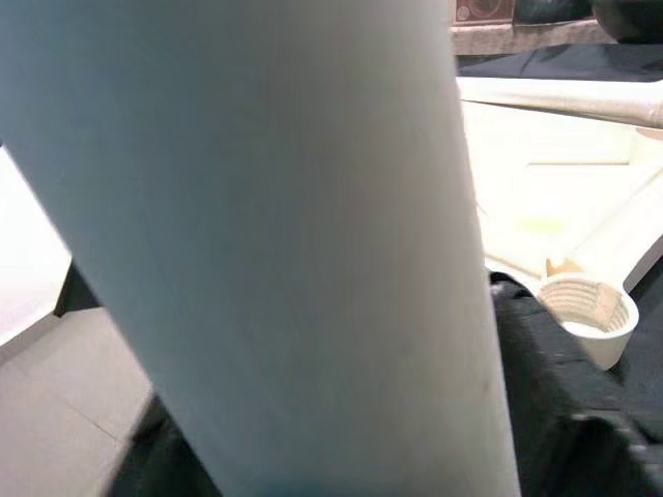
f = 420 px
From the camera, how far is the threaded corner socket at (588,304) (millimetres)? Number only. 293
Pixel (203,96) vs pixel (656,346): is the first one farther from the camera? Answer yes or no. No
Give me the depth of pixel (83,140). (Unit: millimetres) Number only. 42
Find the depth of pixel (532,240). (Unit: millimetres) Number only. 351
How far does the camera sit from pixel (610,272) (millimetres)? Number only. 315
What distance is pixel (361,326) from the camera at (millimetres)? Number only. 50
What's the as-the-crow-flies distance from the threaded corner socket at (588,304) to pixel (656,346) (millimetres)? Number only. 48
Give the depth of pixel (515,176) relative to the camera. (Unit: millimetres) Number only. 467
